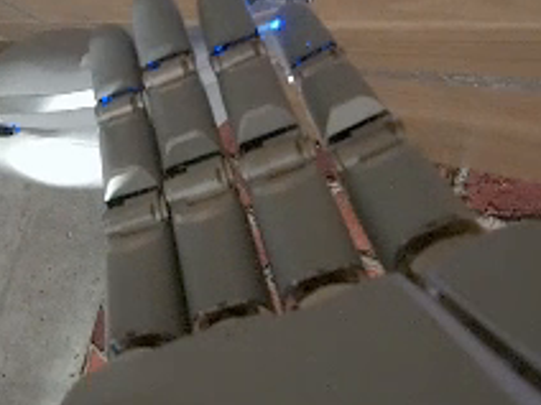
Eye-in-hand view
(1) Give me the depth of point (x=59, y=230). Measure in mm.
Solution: about 928 mm
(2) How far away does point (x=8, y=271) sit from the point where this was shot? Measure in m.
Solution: about 0.867 m
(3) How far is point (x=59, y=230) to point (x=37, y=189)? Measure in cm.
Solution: about 8.4 cm
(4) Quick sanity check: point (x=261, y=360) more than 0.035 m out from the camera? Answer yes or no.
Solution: yes
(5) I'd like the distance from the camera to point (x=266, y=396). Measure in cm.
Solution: about 6.5 cm
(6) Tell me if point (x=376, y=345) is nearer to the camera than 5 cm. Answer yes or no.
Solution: no
